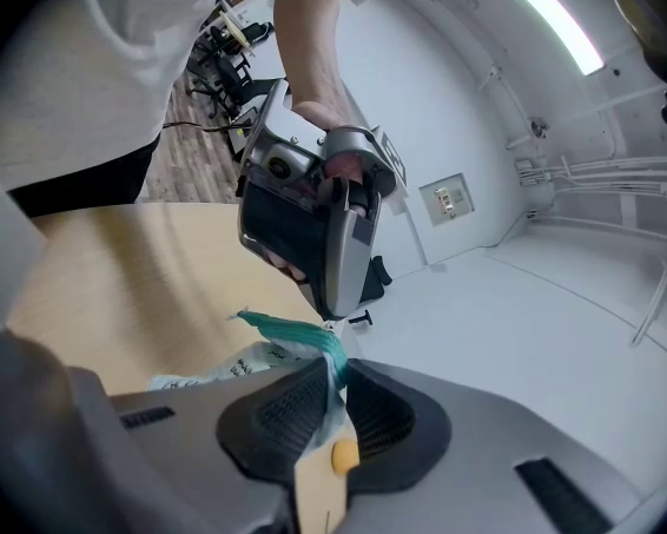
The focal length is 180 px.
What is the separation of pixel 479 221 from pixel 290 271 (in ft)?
7.471

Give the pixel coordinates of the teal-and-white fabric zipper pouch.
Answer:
(272, 351)

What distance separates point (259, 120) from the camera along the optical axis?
3.96 inches

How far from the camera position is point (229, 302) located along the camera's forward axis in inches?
11.25

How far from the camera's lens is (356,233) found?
0.125 meters

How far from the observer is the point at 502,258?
4.279 ft

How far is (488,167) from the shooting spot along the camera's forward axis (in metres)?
1.461

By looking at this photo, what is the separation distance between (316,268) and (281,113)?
0.380 ft

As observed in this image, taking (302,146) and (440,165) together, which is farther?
(440,165)

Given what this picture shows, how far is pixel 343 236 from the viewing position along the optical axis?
0.121 metres

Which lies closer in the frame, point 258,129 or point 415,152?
point 258,129

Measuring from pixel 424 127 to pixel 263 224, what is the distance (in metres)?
2.290

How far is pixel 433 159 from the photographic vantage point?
1602 millimetres

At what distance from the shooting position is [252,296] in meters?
0.344

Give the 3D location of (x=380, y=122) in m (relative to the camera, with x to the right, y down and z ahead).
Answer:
(0.493, -1.593, 1.620)

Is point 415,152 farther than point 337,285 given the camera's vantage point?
Yes

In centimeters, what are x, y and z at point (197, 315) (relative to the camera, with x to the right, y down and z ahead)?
(-20.0, 6.9, 22.2)

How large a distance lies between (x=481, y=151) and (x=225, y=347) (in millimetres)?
2595
